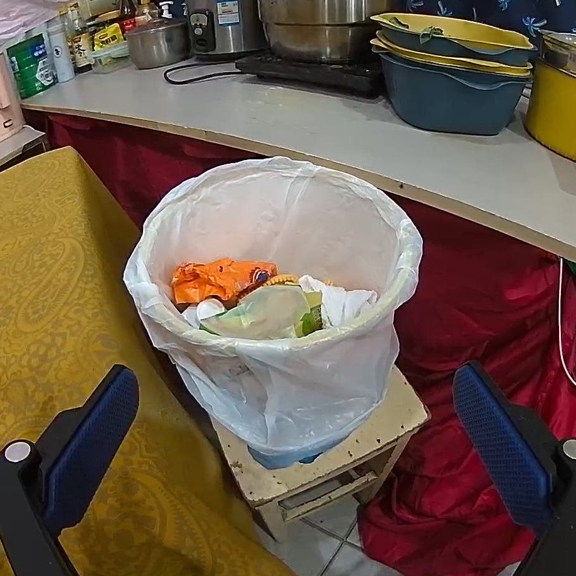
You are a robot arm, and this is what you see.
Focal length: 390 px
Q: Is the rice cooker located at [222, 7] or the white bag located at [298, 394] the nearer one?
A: white bag
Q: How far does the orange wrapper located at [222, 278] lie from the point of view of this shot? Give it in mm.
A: 345
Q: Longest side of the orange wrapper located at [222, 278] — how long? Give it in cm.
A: 9.5
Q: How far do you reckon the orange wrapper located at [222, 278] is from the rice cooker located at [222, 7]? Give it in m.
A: 0.706
